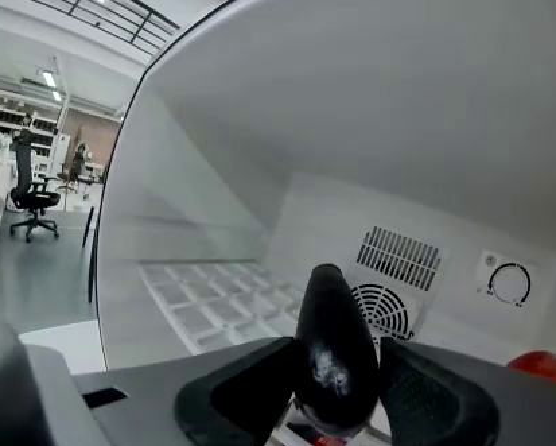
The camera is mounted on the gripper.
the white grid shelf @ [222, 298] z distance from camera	18cm
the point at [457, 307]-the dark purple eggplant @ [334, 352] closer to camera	the dark purple eggplant @ [334, 352]
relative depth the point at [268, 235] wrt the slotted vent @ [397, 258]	11cm
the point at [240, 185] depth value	24cm
